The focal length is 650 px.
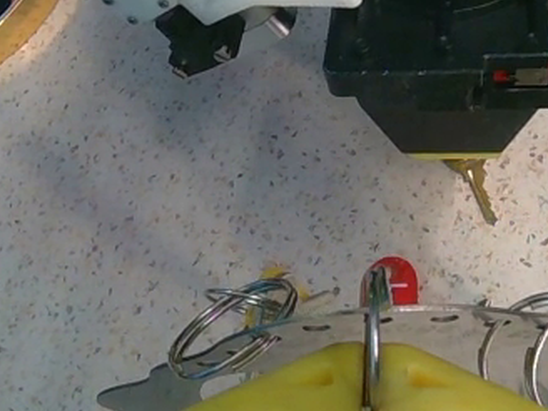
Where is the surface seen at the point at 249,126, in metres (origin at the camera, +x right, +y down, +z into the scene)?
(-0.011, -0.038, 0.316)

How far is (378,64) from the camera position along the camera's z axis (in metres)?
0.168

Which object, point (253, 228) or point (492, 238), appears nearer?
point (492, 238)

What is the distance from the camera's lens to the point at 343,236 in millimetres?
279

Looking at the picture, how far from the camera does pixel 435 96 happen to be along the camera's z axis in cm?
17.0

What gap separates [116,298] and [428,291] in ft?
0.462

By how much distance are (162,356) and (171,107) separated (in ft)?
0.401

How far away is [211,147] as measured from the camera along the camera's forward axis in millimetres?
319

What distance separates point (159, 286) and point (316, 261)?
73mm

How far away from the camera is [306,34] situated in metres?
0.323

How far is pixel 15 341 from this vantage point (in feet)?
1.045

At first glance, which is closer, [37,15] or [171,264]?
[171,264]

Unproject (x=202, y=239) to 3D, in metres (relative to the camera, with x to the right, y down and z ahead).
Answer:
(-0.031, 0.015, 0.303)

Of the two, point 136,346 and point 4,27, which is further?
point 4,27

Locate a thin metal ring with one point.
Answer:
(371, 314)

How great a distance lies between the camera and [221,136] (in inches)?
12.59

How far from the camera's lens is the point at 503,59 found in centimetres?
16.0

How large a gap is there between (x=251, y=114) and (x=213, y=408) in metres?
0.251
